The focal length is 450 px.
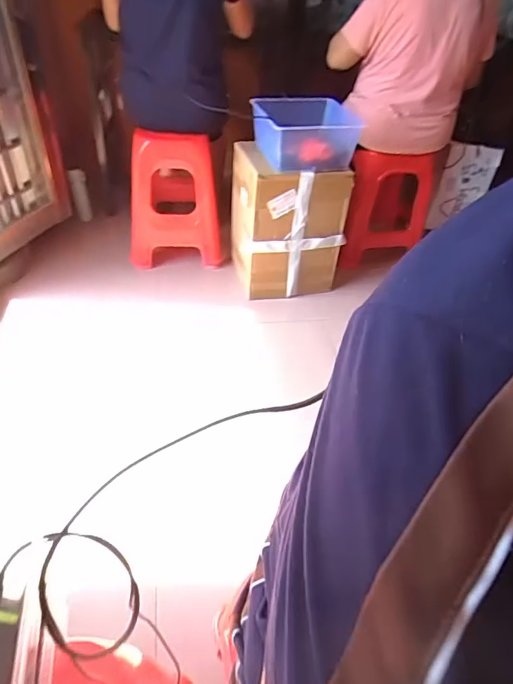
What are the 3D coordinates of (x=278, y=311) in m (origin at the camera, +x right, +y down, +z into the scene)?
(0.083, -0.117, 1.729)

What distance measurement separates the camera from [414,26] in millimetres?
1349

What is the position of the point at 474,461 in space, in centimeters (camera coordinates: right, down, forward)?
(5.3, 2.9, 11.0)

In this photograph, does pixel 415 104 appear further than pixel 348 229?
No

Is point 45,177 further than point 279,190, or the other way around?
point 45,177

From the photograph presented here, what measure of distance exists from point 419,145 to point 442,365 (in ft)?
5.855

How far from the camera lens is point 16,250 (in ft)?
5.874

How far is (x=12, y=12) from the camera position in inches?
58.51

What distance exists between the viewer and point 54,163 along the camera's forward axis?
1754 millimetres

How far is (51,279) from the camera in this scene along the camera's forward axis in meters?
1.864

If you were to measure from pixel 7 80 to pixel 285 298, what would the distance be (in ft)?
3.748

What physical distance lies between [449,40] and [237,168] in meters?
0.769

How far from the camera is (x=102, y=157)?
1.818m

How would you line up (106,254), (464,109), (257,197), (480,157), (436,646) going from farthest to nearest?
(106,254) > (480,157) > (464,109) > (257,197) > (436,646)

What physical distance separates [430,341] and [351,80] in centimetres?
233.4

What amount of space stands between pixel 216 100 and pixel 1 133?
75.7cm

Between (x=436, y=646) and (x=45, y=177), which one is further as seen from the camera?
(x=45, y=177)

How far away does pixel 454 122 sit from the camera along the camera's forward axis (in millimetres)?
1639

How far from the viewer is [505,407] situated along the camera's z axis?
109mm

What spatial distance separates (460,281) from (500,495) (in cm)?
5.9

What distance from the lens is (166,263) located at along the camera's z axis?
188.0 centimetres

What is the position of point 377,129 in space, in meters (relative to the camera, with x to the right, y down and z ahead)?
(0.417, -0.728, 1.558)

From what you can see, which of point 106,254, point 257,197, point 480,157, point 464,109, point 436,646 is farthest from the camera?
point 106,254
